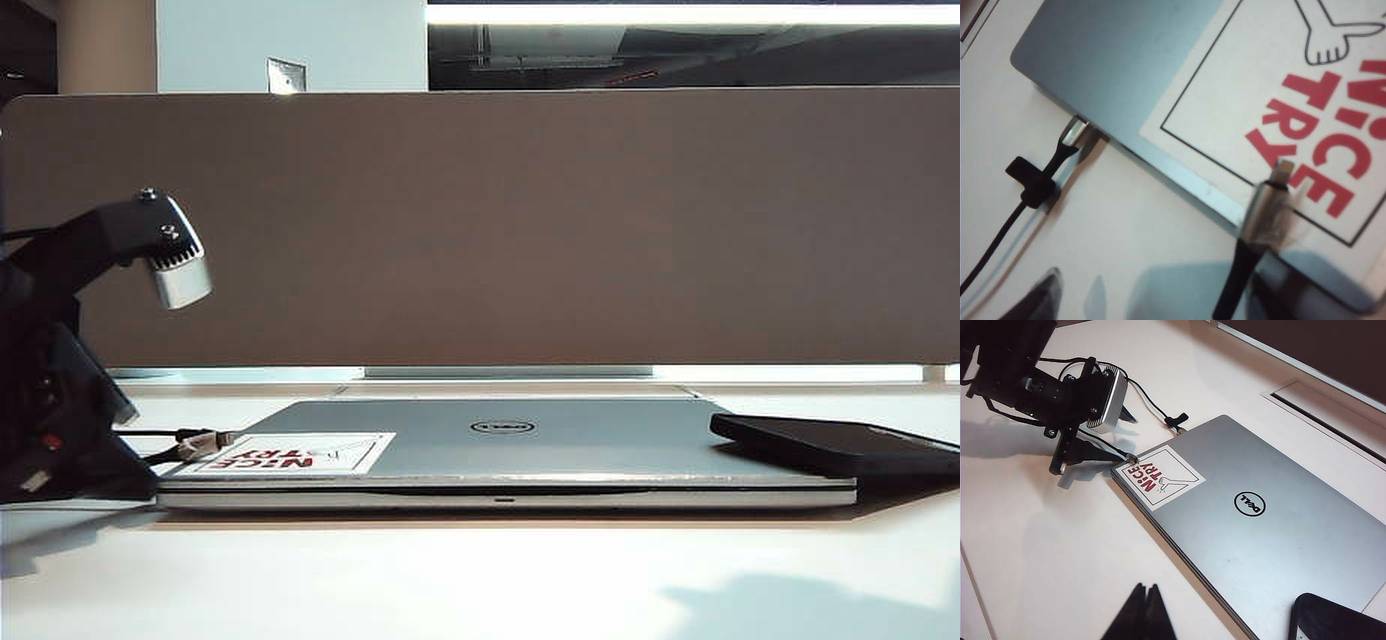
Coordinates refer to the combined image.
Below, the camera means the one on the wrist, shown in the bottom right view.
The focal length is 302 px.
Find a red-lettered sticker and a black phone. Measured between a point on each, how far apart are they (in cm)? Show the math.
Red-lettered sticker: pixel (1160, 474), depth ≈ 42.0 cm
Black phone: pixel (1335, 620), depth ≈ 28.8 cm
Gap across the image ≈ 22.3 cm
Depth gap = 42.0 - 28.8 = 13.2 cm
Distance = sqrt(gap across the image^2 + depth gap^2) = sqrt(22.3^2 + 13.2^2) = 25.9 cm
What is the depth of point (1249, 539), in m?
0.357
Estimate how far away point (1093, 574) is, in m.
0.337
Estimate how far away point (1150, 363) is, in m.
0.676
